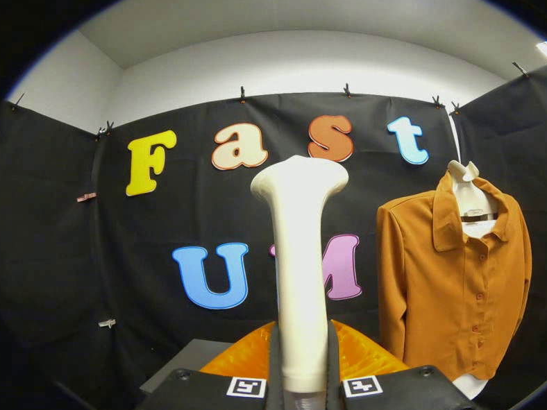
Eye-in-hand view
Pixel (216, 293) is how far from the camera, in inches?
Around 34.2 inches.
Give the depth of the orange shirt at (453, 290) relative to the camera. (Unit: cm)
Around 31.7 centimetres.
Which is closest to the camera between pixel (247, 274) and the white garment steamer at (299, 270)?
The white garment steamer at (299, 270).
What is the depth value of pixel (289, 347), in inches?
Around 3.9 inches.
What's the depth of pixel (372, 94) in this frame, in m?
Around 1.009 metres.
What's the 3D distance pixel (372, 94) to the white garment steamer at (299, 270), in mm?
Around 1254 millimetres.
